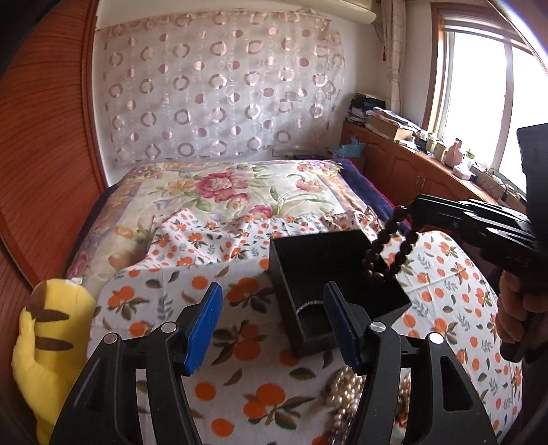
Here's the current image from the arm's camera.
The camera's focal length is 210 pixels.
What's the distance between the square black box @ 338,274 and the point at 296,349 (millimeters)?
124

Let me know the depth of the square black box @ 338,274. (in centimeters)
27.0

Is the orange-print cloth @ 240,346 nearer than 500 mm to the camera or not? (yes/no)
Yes

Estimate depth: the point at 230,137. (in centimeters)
181.3

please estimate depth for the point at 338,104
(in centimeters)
181.2

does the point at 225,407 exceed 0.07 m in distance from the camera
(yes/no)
Yes

